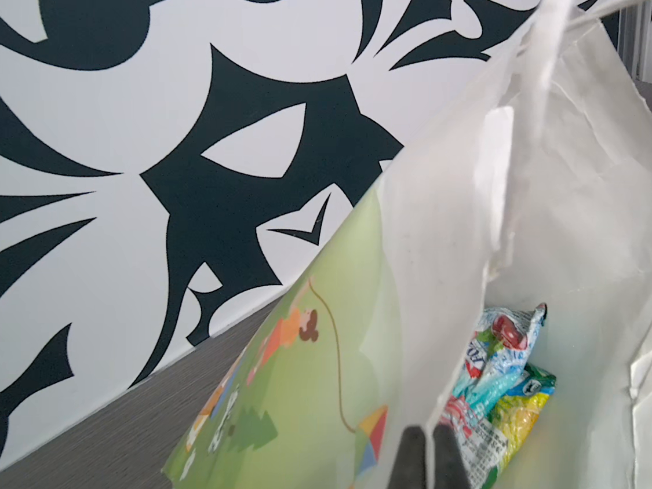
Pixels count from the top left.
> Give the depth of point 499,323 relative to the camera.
21.7 centimeters
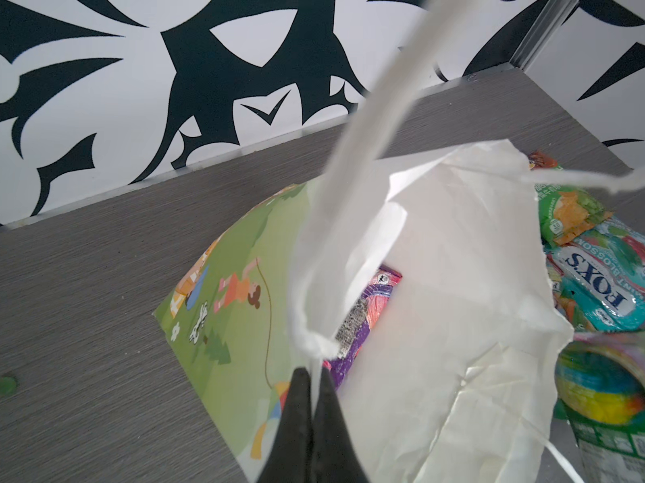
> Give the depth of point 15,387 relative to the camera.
29.8 centimeters
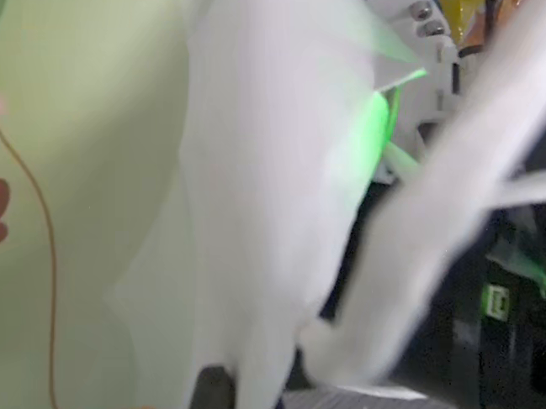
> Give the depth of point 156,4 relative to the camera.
12.6 centimeters
